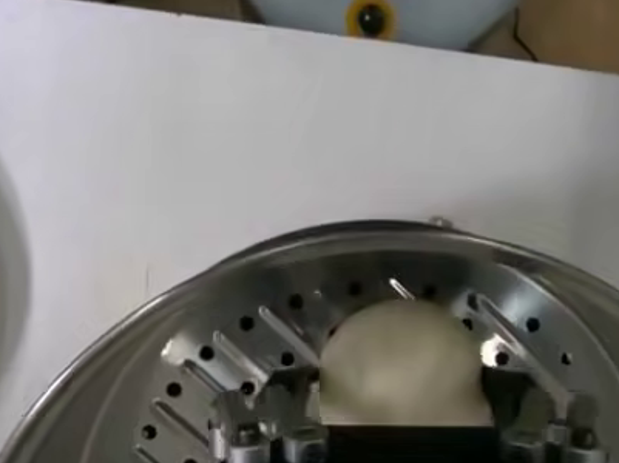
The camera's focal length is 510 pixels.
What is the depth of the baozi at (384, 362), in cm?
23.1
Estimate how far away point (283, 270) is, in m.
0.231
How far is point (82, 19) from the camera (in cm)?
35.3
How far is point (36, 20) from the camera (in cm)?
35.1
